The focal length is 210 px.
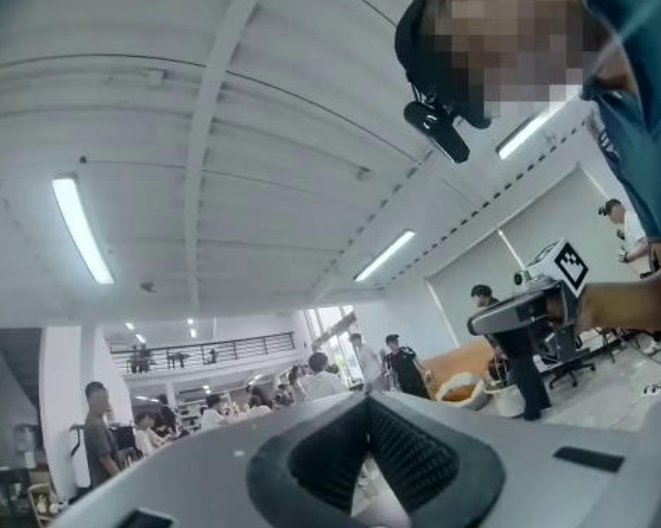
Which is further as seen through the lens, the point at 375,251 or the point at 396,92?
the point at 375,251

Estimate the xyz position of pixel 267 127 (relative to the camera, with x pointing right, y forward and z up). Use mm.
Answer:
(-438, 1279, 912)

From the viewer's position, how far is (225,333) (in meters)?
4.18

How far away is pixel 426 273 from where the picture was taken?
3811 millimetres

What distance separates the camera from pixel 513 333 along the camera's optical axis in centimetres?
20.3

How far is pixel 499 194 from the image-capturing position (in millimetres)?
2620

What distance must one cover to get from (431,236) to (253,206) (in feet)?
9.09

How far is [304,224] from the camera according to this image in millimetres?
2240

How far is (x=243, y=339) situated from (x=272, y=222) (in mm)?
3295

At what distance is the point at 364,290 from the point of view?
4.40 meters

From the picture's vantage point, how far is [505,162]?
79.84 inches

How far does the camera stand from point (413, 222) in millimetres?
2761

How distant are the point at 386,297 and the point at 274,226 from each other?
3.28 meters

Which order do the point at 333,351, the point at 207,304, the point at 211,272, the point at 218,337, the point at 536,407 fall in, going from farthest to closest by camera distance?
the point at 333,351 → the point at 218,337 → the point at 207,304 → the point at 211,272 → the point at 536,407

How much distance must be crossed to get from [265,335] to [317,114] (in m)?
4.41

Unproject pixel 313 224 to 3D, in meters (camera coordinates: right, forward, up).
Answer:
(-0.193, 2.288, 0.427)

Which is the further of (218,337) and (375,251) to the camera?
(218,337)

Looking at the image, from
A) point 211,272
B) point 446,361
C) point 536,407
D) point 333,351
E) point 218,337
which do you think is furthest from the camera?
point 333,351

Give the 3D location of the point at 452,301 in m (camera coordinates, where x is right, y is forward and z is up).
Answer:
(2.285, 3.472, -0.687)

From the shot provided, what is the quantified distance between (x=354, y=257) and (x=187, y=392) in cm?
485.7

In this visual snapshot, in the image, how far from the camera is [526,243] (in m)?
2.41

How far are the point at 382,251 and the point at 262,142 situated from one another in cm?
174.7

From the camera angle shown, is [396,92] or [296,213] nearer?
[396,92]
